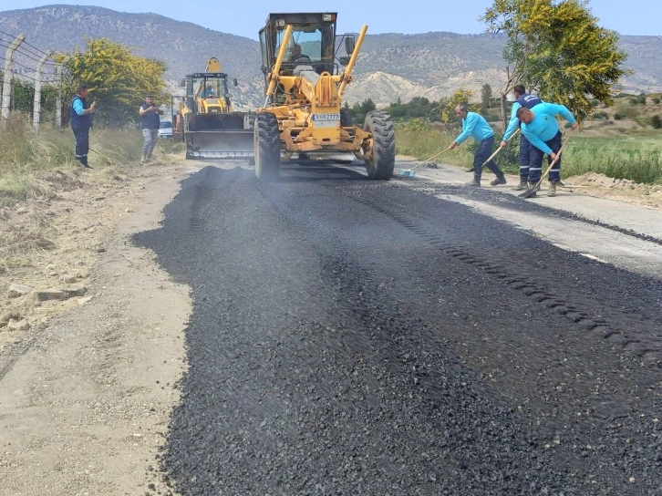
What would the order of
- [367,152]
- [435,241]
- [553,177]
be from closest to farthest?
[435,241], [553,177], [367,152]

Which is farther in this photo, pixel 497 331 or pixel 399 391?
pixel 497 331

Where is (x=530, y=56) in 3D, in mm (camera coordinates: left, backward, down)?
(-4696, -16172, -4524)

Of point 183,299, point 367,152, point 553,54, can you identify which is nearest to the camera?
point 183,299

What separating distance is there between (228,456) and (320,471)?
16.0 inches

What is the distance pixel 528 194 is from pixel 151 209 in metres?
5.41

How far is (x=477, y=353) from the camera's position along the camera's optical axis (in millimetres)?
3752

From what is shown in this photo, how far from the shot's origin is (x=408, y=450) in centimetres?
285

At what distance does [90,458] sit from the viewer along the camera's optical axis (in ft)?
9.55

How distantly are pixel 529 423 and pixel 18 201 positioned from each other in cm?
770

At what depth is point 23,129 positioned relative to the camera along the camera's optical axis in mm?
12633

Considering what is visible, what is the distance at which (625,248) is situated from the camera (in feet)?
21.0

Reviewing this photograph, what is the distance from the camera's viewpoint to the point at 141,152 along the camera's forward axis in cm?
1873

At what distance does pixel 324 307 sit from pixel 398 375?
1105mm

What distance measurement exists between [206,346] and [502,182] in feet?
29.7

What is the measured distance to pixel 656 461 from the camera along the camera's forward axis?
8.98ft

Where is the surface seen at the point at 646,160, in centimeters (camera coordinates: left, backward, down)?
(-570, -1241, -159)

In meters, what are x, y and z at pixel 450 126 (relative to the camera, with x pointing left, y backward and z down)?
(-5.10, -29.20, -5.18)

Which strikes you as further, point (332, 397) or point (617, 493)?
point (332, 397)

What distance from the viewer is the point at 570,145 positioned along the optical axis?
59.7 feet

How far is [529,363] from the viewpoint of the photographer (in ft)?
11.8

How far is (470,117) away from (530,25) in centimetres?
488

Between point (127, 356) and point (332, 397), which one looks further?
point (127, 356)
